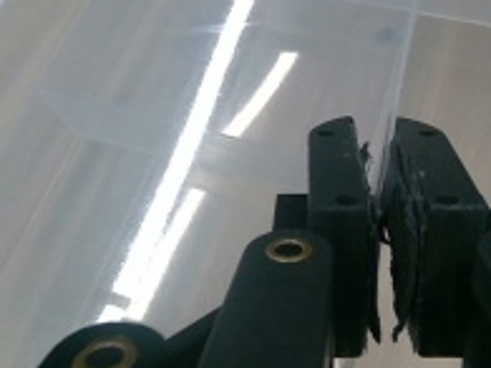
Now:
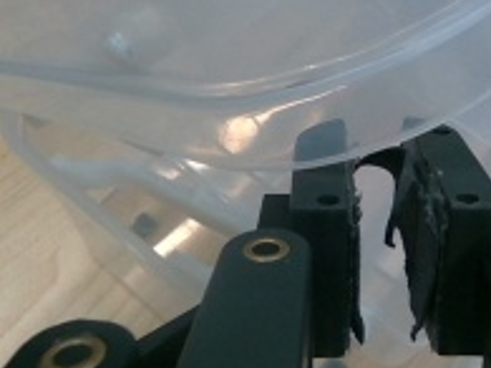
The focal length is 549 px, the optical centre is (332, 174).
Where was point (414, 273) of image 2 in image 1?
on the gripper
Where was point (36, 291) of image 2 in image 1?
out of view
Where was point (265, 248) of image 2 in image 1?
on the gripper
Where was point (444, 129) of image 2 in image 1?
on the gripper
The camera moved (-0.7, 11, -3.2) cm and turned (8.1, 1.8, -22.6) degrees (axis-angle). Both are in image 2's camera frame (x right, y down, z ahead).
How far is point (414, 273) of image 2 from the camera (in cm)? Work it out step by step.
In image 1: it moves with the camera, so can't triangulate
Depth by eye ≈ 10.1 cm
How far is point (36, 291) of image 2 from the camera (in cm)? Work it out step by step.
In image 1: out of view, so can't triangulate
Depth by eye ≈ 25.4 cm
